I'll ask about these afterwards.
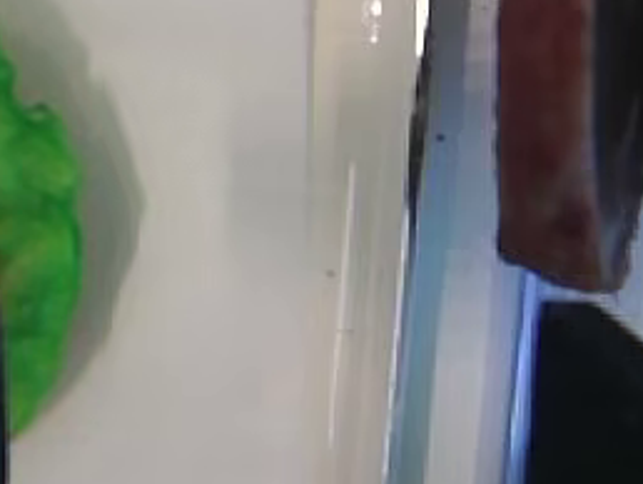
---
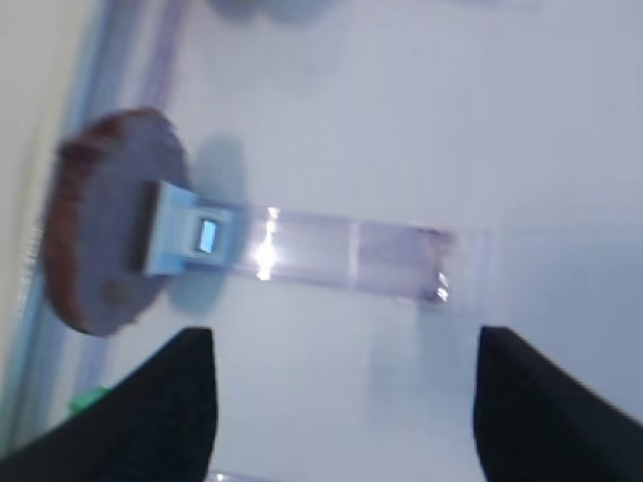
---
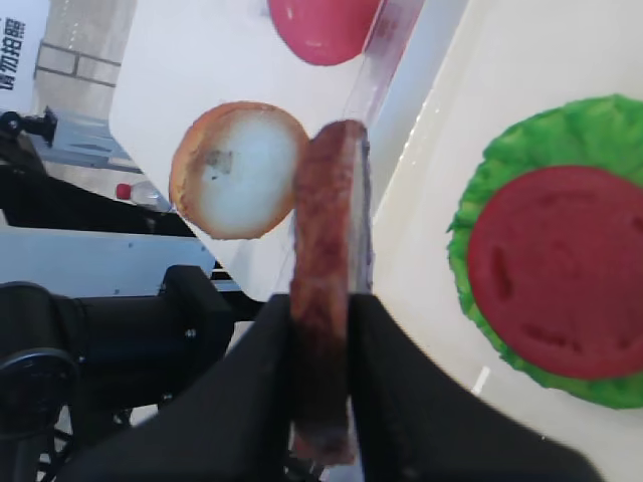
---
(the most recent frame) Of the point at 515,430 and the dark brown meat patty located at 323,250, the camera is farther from the dark brown meat patty located at 323,250.
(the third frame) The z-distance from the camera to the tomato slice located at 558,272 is 19 cm.
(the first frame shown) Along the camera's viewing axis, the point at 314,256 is 25 cm out.
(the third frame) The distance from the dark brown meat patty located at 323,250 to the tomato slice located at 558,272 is 13 cm.
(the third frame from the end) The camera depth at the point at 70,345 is 26 cm.
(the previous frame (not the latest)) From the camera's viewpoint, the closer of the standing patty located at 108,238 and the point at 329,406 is the standing patty located at 108,238.
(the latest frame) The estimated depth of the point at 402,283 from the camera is 28 cm.
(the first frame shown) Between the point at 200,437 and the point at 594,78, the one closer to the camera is the point at 594,78.
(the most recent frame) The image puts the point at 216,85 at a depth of 47 cm.
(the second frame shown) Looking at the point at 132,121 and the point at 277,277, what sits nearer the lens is the point at 132,121.
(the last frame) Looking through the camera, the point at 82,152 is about 120 cm away.
